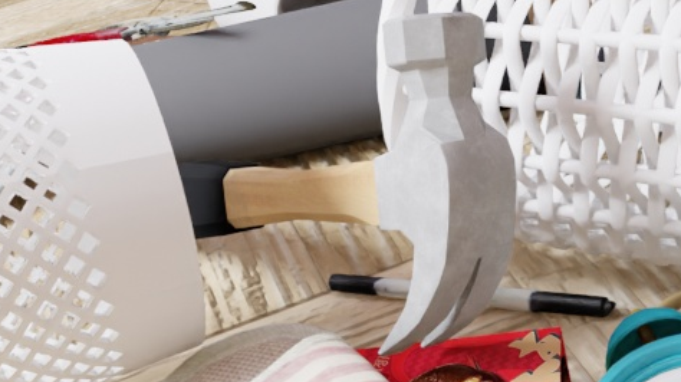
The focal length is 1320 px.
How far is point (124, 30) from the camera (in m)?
0.810
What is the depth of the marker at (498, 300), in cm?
63.7
